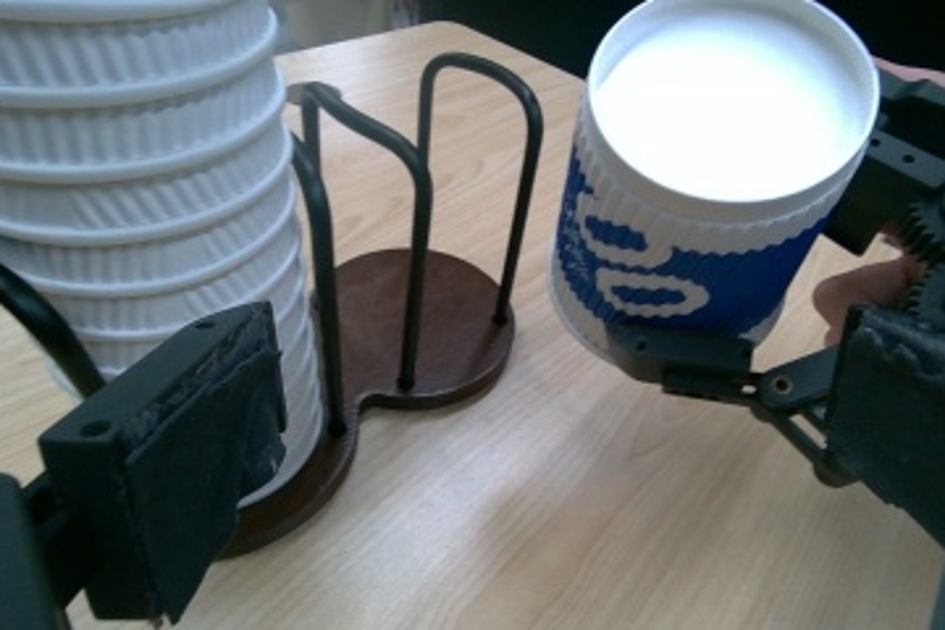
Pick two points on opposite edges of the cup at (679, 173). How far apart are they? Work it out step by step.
Physical size ≈ 5.6 cm
Edges: (573, 154), (834, 201)
Size in the image = √((834 − 573)² + (201 − 154)²) = 265 px
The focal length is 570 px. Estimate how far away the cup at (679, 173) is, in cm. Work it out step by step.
Depth = focal length × physical size / size in the image = 570 × 5.6 / 265 = 12.0 cm
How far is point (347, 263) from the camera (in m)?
0.314
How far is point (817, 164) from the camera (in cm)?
11.3
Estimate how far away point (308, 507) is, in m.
0.217
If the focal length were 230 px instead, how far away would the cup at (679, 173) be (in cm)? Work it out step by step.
Depth = focal length × physical size / size in the image = 230 × 5.6 / 265 = 4.9 cm
